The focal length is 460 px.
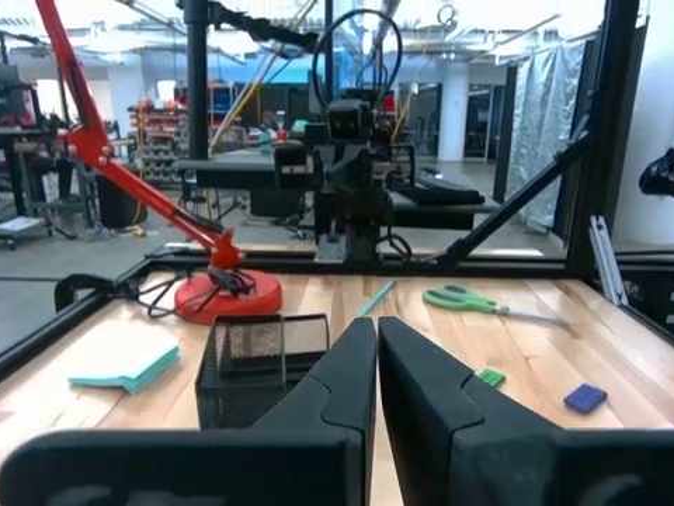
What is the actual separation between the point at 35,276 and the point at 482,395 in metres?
3.666

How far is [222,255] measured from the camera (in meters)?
0.680

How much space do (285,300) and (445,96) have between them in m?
4.517

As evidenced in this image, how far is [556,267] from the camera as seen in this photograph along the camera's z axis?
30.14 inches

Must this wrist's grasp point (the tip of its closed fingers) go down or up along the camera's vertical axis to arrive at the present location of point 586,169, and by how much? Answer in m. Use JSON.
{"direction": "up", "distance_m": 0.151}

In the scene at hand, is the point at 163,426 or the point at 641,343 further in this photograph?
the point at 641,343

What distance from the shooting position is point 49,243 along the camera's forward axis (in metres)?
3.758

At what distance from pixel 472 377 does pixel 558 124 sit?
4759 millimetres

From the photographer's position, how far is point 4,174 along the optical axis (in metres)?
4.319

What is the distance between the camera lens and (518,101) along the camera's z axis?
4.728 m

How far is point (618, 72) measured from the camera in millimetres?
658

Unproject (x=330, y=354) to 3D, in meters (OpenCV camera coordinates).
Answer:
(-0.001, 0.019, 0.083)

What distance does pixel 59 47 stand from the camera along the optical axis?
52.4 centimetres

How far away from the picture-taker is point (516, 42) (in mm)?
4697

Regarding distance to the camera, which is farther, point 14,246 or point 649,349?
point 14,246

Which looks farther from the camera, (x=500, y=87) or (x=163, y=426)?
(x=500, y=87)

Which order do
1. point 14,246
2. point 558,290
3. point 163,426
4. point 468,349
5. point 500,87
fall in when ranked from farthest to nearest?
point 500,87
point 14,246
point 558,290
point 468,349
point 163,426

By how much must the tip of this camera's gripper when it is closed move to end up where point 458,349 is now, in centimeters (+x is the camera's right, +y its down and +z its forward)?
(13.3, 9.3, 42.5)

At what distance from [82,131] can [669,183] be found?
970 millimetres

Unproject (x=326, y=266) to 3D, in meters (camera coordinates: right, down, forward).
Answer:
(-0.018, 0.023, 0.776)

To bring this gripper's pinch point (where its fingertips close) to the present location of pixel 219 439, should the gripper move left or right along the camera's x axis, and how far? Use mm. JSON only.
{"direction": "left", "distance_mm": 19}

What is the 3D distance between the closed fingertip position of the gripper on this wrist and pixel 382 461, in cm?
24.5

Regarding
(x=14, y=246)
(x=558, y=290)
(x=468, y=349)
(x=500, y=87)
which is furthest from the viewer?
(x=500, y=87)

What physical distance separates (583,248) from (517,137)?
4.476 meters

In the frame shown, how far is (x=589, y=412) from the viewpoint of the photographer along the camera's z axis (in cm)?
42.1

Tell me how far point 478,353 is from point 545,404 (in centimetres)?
10.5

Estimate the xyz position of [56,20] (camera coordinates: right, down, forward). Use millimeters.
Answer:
(-319, -265, 513)
